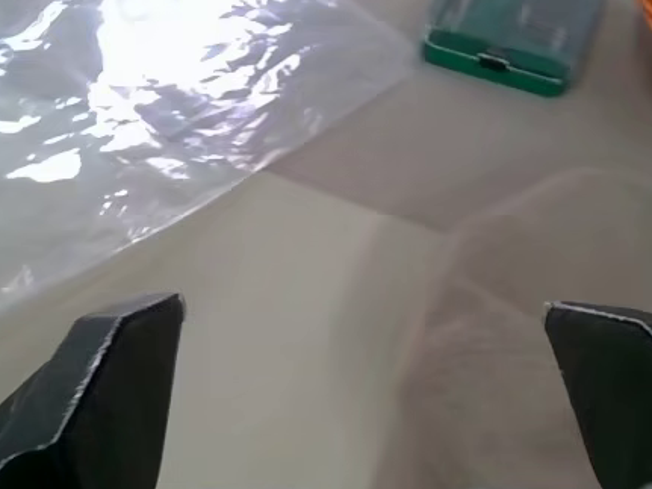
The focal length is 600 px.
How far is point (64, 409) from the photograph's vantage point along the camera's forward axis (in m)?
0.06

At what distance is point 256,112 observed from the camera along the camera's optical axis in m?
0.32

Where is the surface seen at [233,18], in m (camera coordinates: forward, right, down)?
(0.353, -0.053, -0.129)

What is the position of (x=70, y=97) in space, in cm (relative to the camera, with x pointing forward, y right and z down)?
(31.0, -13.0, -7.5)

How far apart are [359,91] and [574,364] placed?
0.26m

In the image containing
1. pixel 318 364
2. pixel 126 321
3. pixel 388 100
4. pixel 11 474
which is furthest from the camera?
pixel 388 100

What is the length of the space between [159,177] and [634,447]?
0.824 feet

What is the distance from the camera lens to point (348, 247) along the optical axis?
0.905ft

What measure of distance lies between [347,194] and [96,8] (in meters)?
0.19

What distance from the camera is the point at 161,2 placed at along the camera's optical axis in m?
0.36

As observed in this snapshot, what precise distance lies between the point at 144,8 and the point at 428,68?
0.552 feet

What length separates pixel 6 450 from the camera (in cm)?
5.6

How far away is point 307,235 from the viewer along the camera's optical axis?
0.916ft

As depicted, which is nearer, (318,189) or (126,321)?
(126,321)

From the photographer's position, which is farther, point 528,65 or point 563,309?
point 528,65

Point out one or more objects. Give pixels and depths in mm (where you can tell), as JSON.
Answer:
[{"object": "cap", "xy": [512, 380]}, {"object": "bag", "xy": [73, 93], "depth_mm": 312}]

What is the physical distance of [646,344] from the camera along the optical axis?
74 millimetres

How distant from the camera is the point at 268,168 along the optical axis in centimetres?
29.8
